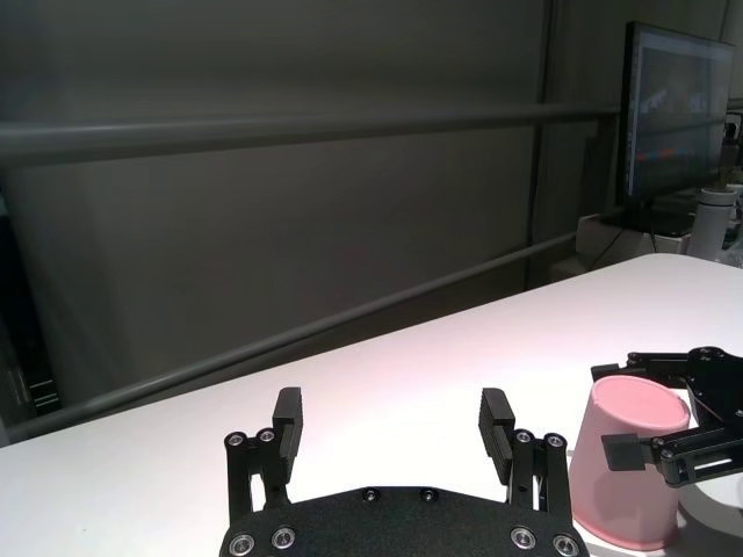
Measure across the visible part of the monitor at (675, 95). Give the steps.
Real size ≈ 35.6 cm
Edges: (668, 191), (680, 34)
Apparent size = √((680 − 668)² + (191 − 34)²) = 157 px
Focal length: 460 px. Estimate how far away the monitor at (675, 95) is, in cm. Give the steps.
Depth = focal length × real size / apparent size = 460 × 35.6 / 157 = 104.3 cm
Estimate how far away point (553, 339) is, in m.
0.510
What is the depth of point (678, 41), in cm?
102.7
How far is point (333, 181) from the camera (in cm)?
97.5
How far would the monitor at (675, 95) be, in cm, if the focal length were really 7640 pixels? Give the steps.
Depth = focal length × real size / apparent size = 7640 × 35.6 / 157 = 1732.4 cm
